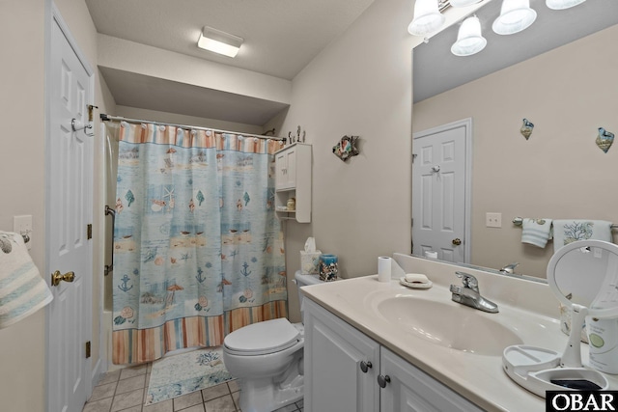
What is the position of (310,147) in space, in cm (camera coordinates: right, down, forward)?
(1, -49, 220)

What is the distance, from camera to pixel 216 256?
2309 mm

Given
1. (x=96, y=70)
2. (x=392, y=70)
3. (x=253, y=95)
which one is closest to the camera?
(x=392, y=70)

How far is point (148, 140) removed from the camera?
2.12m

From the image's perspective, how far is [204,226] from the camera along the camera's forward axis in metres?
2.31

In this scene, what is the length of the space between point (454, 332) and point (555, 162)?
0.67m

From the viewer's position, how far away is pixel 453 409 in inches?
22.4

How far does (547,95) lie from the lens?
0.87 m

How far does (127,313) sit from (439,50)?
8.91ft

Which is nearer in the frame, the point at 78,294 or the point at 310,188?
the point at 78,294

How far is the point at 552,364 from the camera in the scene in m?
0.59

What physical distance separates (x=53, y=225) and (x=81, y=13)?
126cm

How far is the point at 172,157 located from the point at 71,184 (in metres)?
0.86

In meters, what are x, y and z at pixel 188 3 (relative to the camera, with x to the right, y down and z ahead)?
(-0.74, -1.24, 1.61)

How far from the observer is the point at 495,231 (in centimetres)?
102

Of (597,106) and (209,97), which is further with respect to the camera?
(209,97)

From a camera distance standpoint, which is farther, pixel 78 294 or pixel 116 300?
pixel 116 300

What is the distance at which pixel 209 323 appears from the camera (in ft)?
7.57

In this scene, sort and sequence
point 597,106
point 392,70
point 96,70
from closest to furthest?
1. point 597,106
2. point 392,70
3. point 96,70

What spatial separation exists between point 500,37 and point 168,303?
8.78 ft

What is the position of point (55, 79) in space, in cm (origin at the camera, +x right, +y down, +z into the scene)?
(-112, -56, 116)

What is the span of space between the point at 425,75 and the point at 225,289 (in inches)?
89.2

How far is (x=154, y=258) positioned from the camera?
211cm
